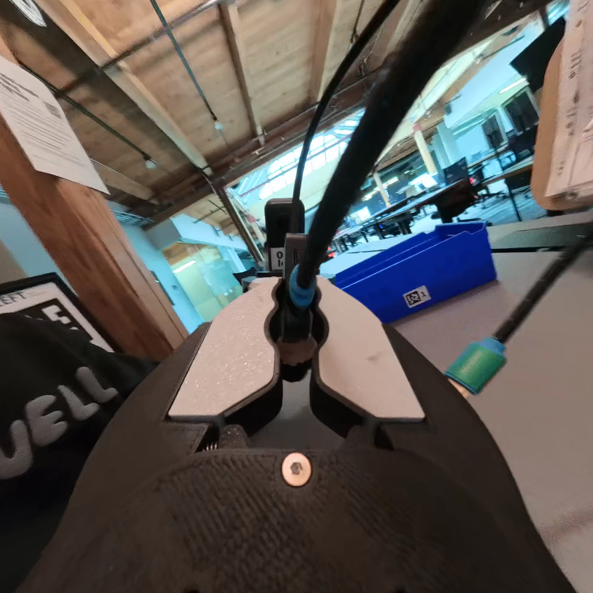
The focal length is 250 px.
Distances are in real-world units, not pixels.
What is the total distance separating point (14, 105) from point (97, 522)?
122.2 cm

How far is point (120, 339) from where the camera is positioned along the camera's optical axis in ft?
2.777

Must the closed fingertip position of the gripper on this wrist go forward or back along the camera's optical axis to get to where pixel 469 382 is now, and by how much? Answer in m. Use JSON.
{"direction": "back", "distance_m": 0.050}

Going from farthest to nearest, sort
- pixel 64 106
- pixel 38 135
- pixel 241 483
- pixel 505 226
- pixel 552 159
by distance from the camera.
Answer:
pixel 64 106, pixel 38 135, pixel 505 226, pixel 552 159, pixel 241 483

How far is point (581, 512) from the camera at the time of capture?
0.456 ft

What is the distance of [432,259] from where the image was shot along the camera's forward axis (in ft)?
1.408

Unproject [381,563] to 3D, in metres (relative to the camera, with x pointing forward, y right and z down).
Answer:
(0.039, 0.013, 0.042)

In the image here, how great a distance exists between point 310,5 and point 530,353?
451.1 centimetres

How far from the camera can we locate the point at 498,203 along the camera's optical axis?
4.324 m

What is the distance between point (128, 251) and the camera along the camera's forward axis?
35.77 inches

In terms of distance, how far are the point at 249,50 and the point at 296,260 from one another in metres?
4.318

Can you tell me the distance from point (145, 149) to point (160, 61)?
4.888 feet

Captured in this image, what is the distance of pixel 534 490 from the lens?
15.7 centimetres

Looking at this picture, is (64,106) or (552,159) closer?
(552,159)

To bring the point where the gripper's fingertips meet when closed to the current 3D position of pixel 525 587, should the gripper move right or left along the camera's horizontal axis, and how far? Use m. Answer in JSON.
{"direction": "right", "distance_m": 0.034}

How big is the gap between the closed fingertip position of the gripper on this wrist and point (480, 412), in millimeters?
214

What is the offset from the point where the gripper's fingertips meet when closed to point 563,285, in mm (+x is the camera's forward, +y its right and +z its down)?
(184, 352, -6)

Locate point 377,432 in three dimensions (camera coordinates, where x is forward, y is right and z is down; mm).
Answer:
(62, 20, 34)

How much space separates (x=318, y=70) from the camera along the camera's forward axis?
3959 millimetres

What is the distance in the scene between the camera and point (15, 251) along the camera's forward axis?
2595 mm

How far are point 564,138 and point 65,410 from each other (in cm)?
70.9

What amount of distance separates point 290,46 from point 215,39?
3.852 ft

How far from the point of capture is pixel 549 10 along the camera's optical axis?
14.496ft

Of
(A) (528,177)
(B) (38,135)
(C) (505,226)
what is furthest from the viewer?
(A) (528,177)

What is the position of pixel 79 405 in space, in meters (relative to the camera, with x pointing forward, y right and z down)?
(0.303, -0.264, 0.133)

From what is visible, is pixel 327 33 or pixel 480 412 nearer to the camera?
pixel 480 412

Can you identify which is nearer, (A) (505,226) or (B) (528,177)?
(A) (505,226)
